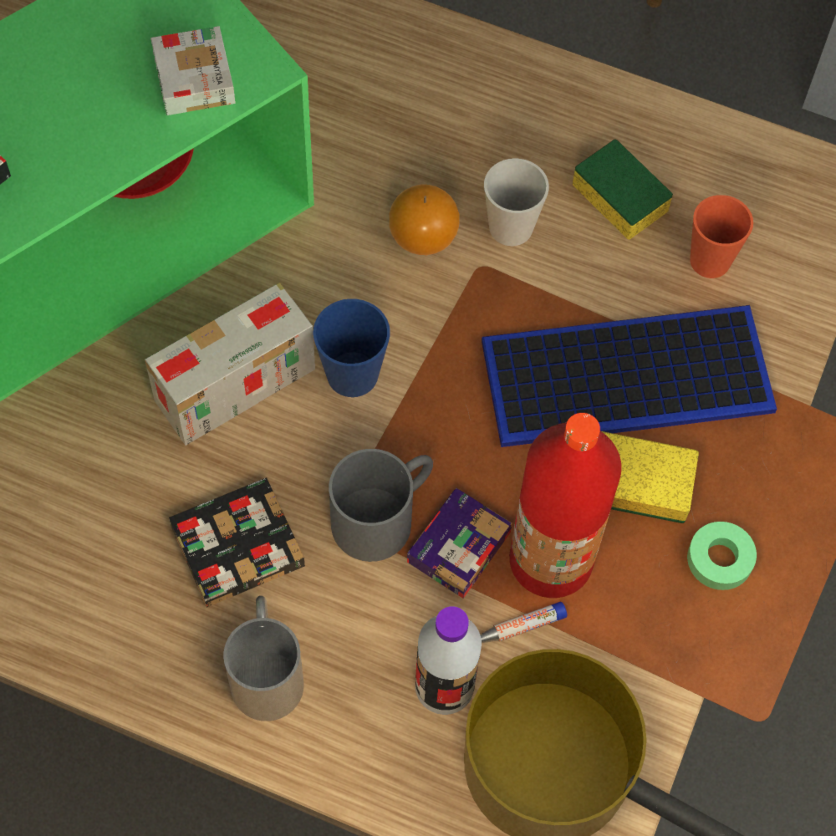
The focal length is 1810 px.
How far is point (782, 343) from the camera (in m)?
1.993
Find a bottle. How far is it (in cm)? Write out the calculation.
Pixel: (563, 507)
Opposite edges: (520, 496), (608, 514)
Size in pixels = sqrt((608 - 520)**2 + (514 - 496)**2) = 90 px
Real size ~ 8.5 cm
Depth = focal length * real size / size in pixels = 1810 * 8.5 / 90 = 170.9 cm
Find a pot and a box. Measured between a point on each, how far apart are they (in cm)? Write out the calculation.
Pot: at (563, 750), depth ~ 178.1 cm
Box: at (237, 542), depth ~ 184.8 cm
Difference in the image plane ~ 38.5 cm
Depth difference = 184.8 - 178.1 = 6.7 cm
Distance = sqrt(difference in the image plane**2 + depth difference**2) = sqrt(38.5**2 + 6.7**2) = 39.1 cm
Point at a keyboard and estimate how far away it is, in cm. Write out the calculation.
Pixel: (629, 374)
Opposite edges: (491, 392), (763, 358)
Size in pixels = sqrt((763 - 491)**2 + (392 - 358)**2) = 274 px
Real size ~ 30.1 cm
Depth = focal length * real size / size in pixels = 1810 * 30.1 / 274 = 198.8 cm
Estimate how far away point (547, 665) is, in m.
1.762
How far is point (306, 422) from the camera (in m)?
1.937
